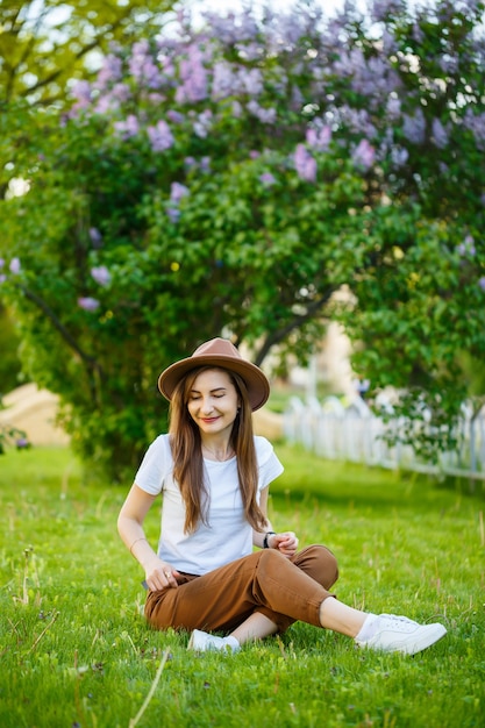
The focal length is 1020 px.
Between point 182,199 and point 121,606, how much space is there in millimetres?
4264

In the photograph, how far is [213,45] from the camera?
8.21m

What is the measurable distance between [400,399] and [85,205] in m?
3.03

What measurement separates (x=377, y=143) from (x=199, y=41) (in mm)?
1731

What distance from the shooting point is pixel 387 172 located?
26.6ft

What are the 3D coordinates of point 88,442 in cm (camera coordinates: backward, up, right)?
(-934, -72, -140)

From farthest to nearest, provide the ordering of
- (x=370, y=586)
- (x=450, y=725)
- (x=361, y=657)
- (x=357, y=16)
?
(x=357, y=16)
(x=370, y=586)
(x=361, y=657)
(x=450, y=725)

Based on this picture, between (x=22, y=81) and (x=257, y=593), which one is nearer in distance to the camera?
(x=257, y=593)

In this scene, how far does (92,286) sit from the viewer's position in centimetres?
838

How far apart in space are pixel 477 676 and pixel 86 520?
4.11 meters

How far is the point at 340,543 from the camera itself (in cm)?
609

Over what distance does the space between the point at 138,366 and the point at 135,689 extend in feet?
20.5

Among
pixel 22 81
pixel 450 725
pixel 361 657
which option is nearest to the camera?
pixel 450 725

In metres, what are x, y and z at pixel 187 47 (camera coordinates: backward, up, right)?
(-8.41, 2.61, -0.45)

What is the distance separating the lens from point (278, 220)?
25.6ft

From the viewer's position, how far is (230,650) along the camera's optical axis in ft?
11.4

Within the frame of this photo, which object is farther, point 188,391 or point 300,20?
point 300,20

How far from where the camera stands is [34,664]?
3.31 m

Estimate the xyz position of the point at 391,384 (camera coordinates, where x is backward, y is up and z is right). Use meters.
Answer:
(-7.48, -0.15, 1.09)

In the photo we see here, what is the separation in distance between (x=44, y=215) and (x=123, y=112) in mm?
1116

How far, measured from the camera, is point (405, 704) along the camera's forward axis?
287 cm

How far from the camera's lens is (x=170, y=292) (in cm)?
851

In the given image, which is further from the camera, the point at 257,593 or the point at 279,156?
the point at 279,156
